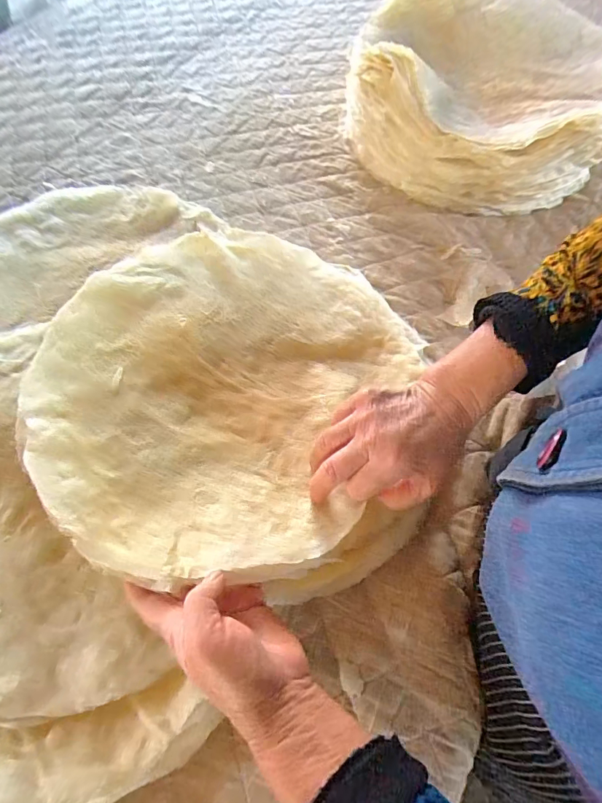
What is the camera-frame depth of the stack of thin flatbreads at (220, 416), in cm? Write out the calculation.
Edges: (24, 372), (419, 372)
Actual size across the line of sight ≈ 37.2 cm
Size in pixels = 419 − 24 = 395 px
Focal length ≈ 410 px
Depth = focal length × actual size / size in pixels = 410 × 37.2 / 395 = 38.6 cm
